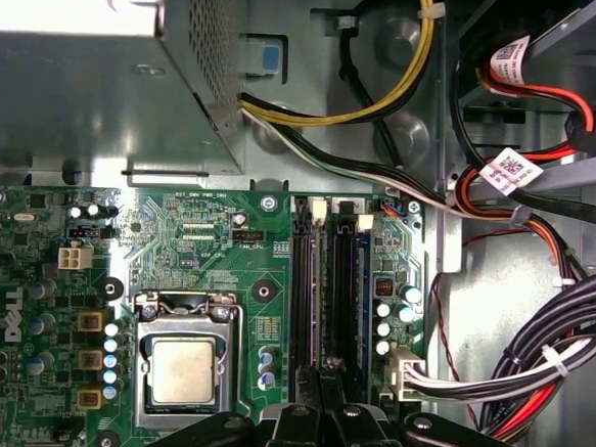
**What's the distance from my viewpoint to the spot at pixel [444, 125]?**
21.5 centimeters

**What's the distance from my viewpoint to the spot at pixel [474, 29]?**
19.6 centimeters

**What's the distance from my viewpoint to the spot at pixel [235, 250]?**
20.2 centimeters

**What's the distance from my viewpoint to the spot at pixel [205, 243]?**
20.1 centimeters

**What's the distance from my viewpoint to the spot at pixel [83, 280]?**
19.7 centimeters

